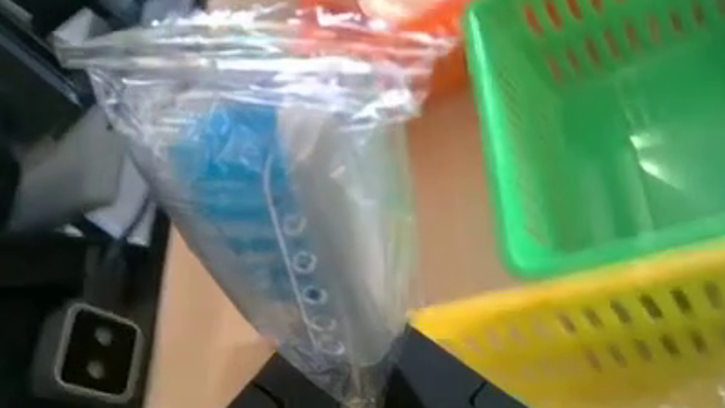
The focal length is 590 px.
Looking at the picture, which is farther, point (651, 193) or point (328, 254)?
point (651, 193)

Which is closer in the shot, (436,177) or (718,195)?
(718,195)

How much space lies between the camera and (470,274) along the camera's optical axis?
0.237 meters

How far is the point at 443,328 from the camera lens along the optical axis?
6.73 inches

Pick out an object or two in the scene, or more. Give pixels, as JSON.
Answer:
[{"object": "clear-wrapped blue toothbrush", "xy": [252, 210]}]

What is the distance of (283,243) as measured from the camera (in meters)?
0.067

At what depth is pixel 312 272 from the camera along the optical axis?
70 mm

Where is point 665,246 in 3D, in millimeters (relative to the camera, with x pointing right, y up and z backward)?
(72, -10, -149)

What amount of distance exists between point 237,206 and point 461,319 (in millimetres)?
115

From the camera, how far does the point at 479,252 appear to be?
23.9 centimetres

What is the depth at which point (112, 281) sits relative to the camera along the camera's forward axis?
1.069 ft

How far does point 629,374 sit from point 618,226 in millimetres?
65

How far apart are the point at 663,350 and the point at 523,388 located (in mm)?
40

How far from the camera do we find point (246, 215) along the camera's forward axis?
2.60 inches

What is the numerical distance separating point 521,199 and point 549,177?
0.130ft

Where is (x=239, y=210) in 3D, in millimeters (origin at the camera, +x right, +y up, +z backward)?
(-14, -1, -66)

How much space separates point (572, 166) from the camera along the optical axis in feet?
0.761

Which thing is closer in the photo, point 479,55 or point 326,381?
point 326,381
